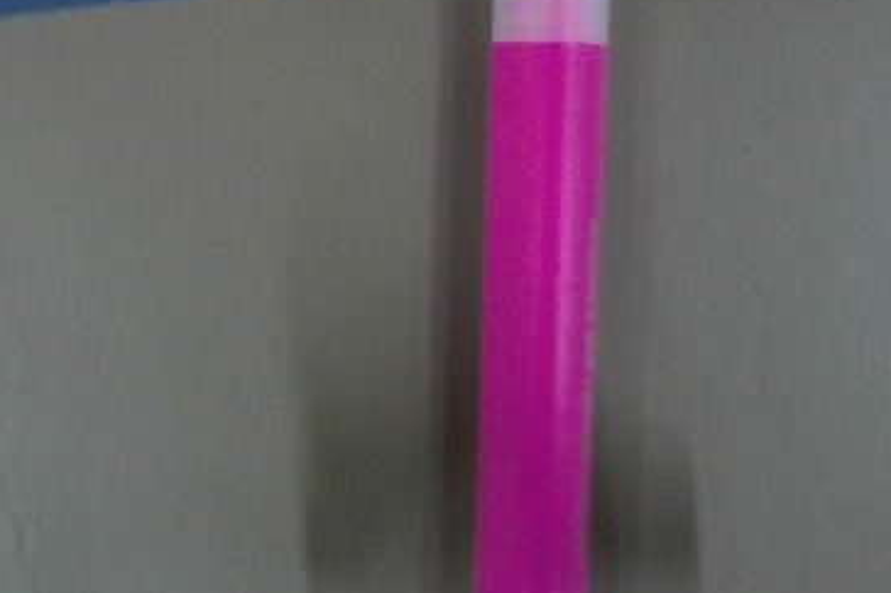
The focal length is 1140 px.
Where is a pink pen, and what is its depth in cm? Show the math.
Position in the image: (542, 388)
Opposite edges: (482, 247), (595, 251)
Size in the image = √((595 - 482)² + (251 - 247)²) = 113 px
Real size ≈ 1.5 cm
Distance from the camera = focal length × real size / size in the image = 1140 × 1.5 / 113 = 15.1 cm
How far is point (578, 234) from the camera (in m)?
0.150
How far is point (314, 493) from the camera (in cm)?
16.3
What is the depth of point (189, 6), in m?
0.153
